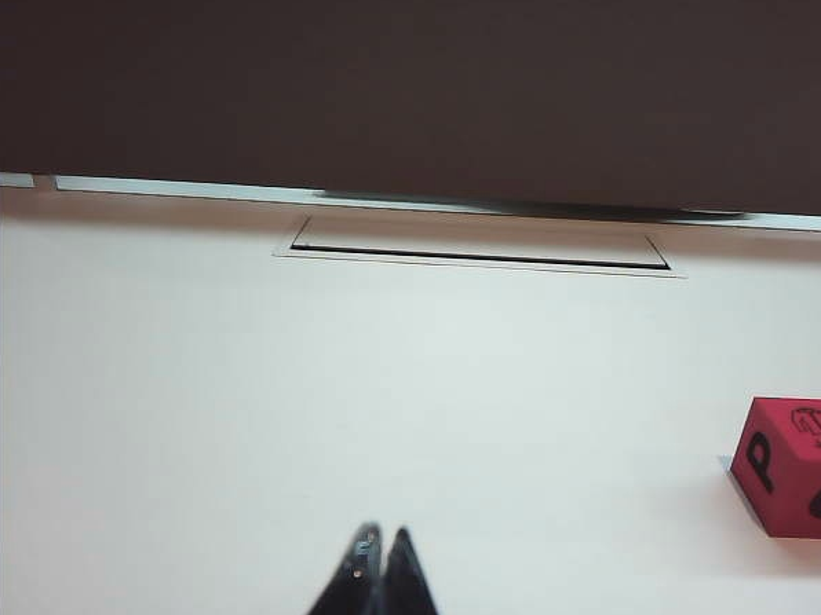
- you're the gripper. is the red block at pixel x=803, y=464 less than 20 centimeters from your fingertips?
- No.
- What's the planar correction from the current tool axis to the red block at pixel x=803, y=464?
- 17.5 centimeters to the right, 13.1 centimeters down.
